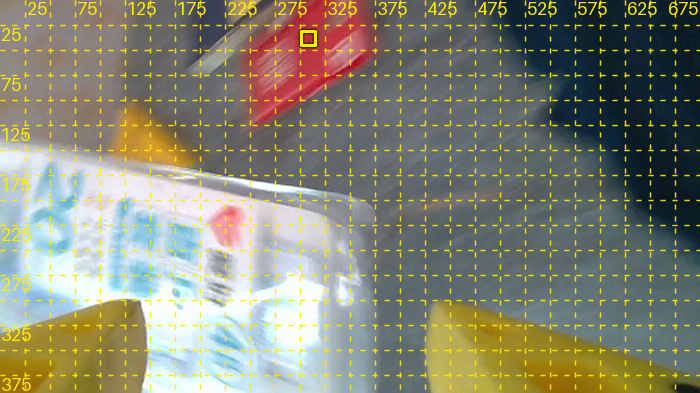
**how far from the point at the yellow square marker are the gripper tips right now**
33.7 centimetres

